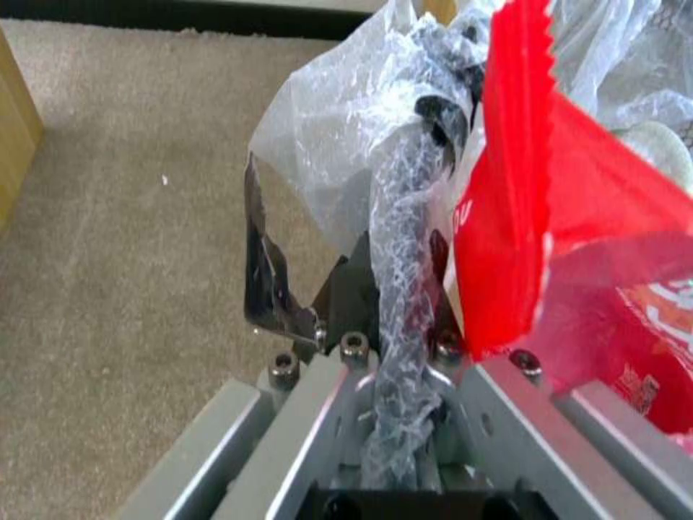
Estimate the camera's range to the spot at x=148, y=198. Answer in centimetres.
Approximately 50 cm.

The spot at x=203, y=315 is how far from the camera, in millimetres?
The depth is 419 mm.

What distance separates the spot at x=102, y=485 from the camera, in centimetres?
I'd say 32 cm.

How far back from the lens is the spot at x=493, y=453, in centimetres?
The camera is 8 cm from the spot at x=493, y=453.

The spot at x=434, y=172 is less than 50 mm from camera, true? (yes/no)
no

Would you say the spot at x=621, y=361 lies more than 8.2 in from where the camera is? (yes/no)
no

